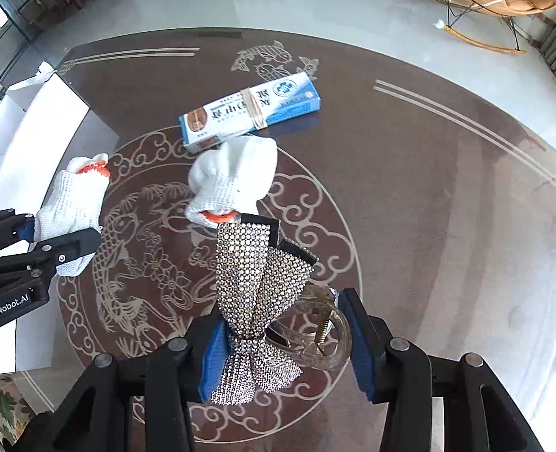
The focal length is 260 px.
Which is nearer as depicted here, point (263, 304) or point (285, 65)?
point (263, 304)

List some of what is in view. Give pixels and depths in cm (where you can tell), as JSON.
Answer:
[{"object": "rhinestone bow hair clip", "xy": [254, 275], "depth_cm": 10.4}, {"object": "box", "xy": [250, 108], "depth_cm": 25.8}, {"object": "container", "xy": [28, 140]}]

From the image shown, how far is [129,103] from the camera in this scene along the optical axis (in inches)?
13.12

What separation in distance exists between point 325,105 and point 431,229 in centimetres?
18.3

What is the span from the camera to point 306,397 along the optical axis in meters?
0.203

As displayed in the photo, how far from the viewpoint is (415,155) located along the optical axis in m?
0.251

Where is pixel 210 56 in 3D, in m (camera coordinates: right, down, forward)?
(-0.106, -0.262, 0.334)

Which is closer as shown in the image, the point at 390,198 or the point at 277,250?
the point at 277,250

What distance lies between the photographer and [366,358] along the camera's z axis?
0.076 meters

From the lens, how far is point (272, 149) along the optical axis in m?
0.238

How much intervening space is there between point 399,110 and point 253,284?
0.279 metres

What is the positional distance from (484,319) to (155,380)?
0.953 ft

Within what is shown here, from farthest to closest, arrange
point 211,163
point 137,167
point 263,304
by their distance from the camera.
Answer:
point 137,167 → point 211,163 → point 263,304

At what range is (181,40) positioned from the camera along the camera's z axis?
360mm

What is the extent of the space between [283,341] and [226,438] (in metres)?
0.190

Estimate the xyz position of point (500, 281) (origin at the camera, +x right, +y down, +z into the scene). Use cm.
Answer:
(24.3, 6.0, 20.3)

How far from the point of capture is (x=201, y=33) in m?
0.361

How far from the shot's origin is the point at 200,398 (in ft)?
0.203
